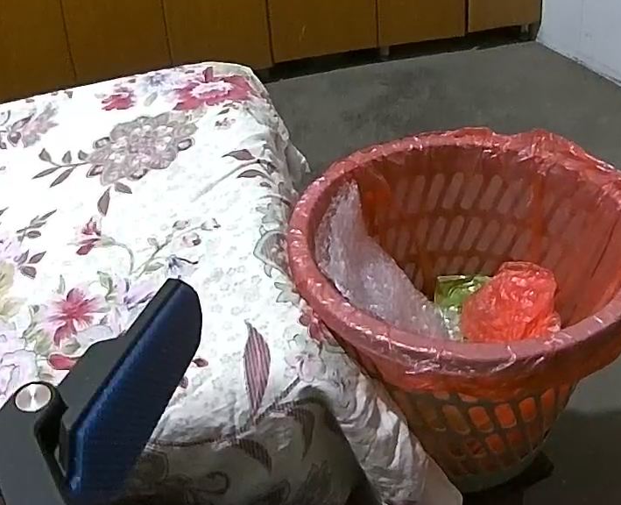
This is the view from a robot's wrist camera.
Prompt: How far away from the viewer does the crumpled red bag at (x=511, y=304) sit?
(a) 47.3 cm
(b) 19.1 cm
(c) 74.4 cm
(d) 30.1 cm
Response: a

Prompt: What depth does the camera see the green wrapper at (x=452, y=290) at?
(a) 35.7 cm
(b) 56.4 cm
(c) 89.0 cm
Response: b

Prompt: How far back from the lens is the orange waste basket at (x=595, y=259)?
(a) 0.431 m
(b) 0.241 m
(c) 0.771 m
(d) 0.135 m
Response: a

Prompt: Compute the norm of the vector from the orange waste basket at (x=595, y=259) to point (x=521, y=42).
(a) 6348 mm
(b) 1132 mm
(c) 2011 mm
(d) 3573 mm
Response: c

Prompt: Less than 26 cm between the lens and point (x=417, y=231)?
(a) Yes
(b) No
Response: b

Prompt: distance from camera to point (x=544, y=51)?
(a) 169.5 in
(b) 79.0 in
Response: b

